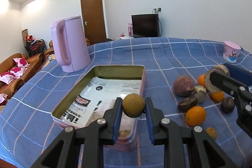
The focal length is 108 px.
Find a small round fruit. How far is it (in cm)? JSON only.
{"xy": [133, 105], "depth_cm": 10.3}
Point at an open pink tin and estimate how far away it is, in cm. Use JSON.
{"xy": [117, 69], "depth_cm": 29.8}
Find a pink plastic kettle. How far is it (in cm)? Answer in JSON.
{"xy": [70, 44], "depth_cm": 33.9}
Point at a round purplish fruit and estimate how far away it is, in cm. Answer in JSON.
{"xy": [183, 85], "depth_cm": 21.0}
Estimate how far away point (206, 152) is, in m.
0.045
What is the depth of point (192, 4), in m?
1.015
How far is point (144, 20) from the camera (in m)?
1.755
